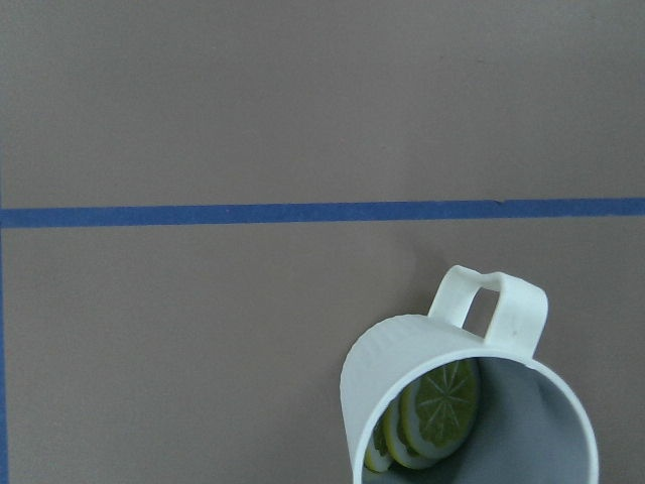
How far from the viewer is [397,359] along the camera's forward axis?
0.633 ft

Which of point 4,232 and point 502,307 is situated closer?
point 502,307

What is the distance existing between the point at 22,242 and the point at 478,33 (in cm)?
26.4

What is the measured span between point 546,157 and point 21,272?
284 millimetres

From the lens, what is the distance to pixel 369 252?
25.0cm

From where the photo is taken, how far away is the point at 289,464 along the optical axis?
0.818ft

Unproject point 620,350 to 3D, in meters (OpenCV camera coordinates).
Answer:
(0.163, 0.058, 0.256)

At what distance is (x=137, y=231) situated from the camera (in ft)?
0.802

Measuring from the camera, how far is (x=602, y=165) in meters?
0.254

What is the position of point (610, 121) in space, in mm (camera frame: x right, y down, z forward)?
(156, -67, 254)

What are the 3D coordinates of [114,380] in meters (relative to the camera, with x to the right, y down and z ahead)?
(-0.109, 0.071, 0.245)

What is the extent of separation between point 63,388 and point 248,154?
155mm

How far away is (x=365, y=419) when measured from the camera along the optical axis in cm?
17.5

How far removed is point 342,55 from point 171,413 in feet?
0.685

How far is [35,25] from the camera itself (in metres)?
0.241

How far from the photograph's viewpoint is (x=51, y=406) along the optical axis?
0.800 ft

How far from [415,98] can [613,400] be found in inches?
7.76

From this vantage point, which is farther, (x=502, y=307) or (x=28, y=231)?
(x=28, y=231)

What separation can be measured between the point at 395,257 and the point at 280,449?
119 millimetres

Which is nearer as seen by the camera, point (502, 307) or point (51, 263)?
point (502, 307)

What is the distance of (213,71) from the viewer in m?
0.245
